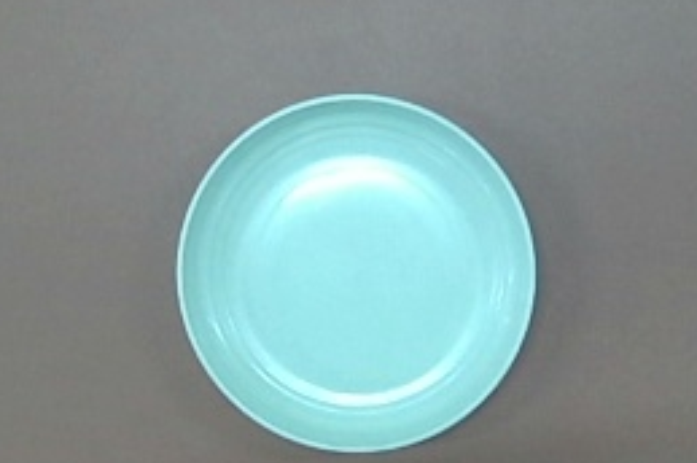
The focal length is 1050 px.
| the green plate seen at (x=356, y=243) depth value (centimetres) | 59.0 |
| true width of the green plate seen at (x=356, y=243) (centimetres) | 19.6 |
